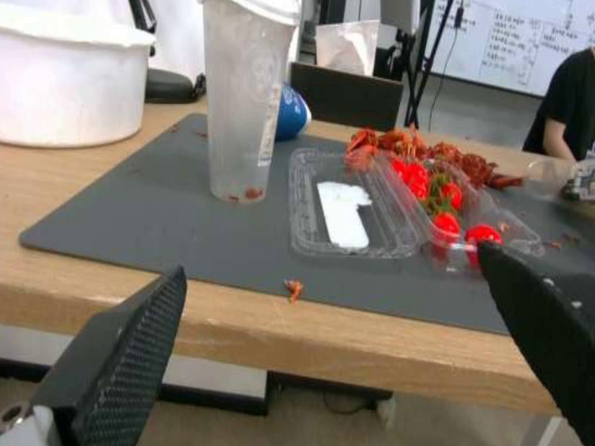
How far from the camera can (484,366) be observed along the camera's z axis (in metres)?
0.211

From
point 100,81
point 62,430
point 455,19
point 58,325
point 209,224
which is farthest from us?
point 455,19

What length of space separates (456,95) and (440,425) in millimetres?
2042

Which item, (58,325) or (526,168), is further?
(526,168)

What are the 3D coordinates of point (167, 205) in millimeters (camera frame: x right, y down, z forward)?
(-116, -12, 314)

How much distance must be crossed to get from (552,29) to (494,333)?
279.2 centimetres

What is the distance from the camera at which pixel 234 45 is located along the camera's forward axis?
28.8 cm

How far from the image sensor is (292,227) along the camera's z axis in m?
0.300

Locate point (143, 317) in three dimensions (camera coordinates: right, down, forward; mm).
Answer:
(-41, 19, 92)

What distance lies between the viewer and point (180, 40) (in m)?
0.781

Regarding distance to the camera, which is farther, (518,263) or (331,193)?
(331,193)

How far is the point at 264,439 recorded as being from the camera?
1.046 m

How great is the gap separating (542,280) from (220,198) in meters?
0.286

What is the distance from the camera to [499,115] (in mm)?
2678

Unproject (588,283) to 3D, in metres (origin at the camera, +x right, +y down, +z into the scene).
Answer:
(0.072, 0.011, 0.086)

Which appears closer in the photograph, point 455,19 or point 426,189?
point 426,189

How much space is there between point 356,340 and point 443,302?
8.6 cm

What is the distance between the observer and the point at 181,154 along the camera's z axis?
422mm

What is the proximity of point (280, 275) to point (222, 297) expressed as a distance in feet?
0.154

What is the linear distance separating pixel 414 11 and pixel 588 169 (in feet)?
2.833

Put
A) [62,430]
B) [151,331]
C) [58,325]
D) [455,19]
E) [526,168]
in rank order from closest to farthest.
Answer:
[62,430], [151,331], [58,325], [526,168], [455,19]

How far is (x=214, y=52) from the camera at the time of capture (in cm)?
29.9

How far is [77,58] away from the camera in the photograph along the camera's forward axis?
0.348m
